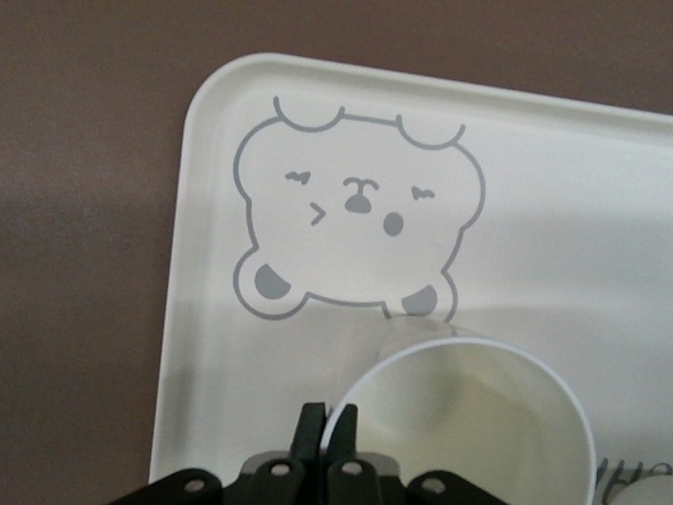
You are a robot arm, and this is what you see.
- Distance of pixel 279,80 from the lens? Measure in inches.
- 7.8 in
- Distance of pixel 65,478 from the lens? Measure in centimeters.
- 21.3 cm
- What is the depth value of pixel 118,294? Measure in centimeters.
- 20.9 cm
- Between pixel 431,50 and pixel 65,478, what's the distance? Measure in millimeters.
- 239 mm
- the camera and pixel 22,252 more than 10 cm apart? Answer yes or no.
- Yes
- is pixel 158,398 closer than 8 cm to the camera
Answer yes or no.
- No
